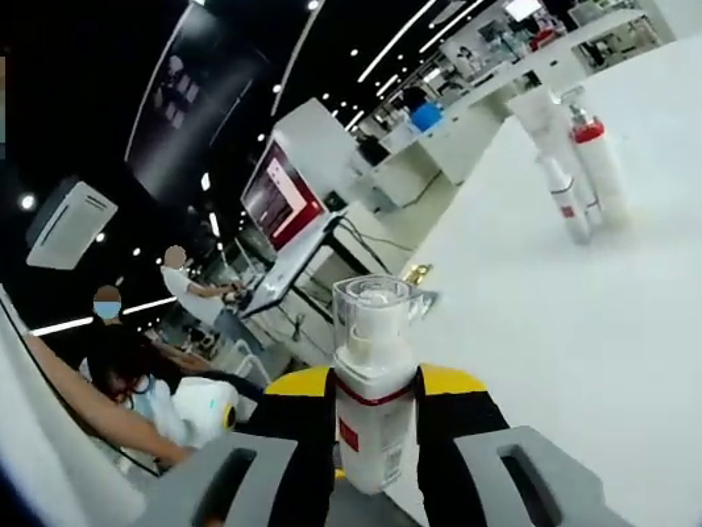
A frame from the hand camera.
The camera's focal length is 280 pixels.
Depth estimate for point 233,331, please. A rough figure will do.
Roughly 86 inches.
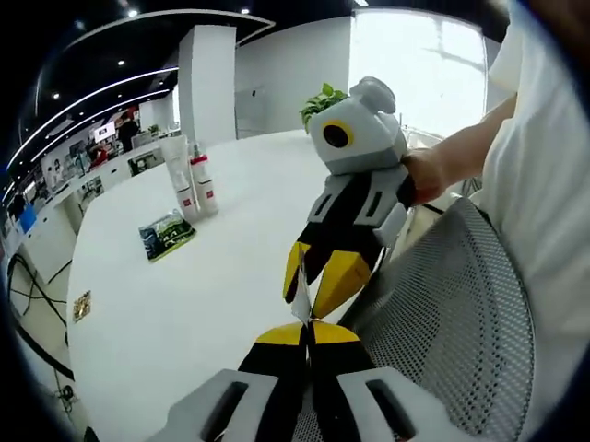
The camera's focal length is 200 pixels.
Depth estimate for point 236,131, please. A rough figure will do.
Roughly 113 inches.
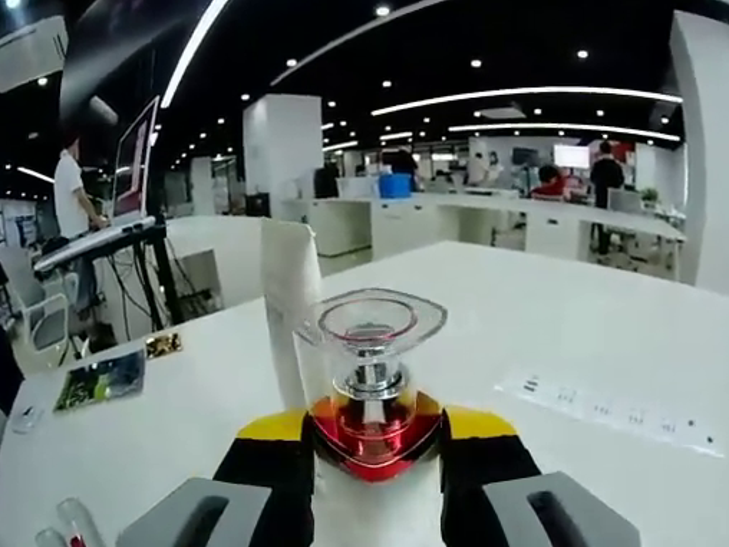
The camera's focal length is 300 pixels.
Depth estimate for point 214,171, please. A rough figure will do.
Roughly 194 inches.
